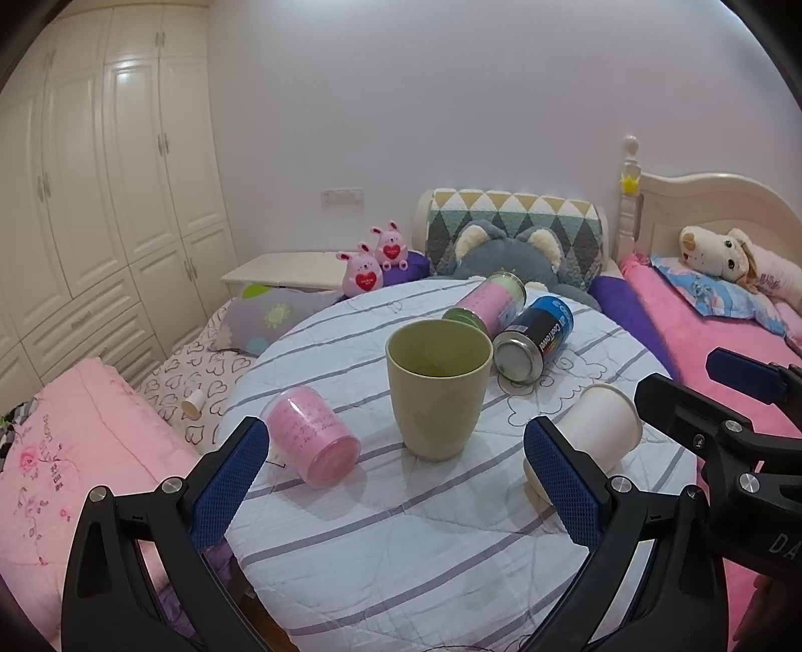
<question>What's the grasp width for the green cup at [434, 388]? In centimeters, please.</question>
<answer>7.0 cm</answer>
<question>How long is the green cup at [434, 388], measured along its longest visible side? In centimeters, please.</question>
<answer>11.7 cm</answer>
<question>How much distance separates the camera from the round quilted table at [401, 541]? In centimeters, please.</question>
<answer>18.5 cm</answer>
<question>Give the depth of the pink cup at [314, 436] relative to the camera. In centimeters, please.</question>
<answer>21.5 cm</answer>
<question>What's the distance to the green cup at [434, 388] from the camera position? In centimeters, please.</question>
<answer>19.7 cm</answer>
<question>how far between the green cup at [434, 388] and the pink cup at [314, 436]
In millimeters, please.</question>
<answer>97 mm</answer>
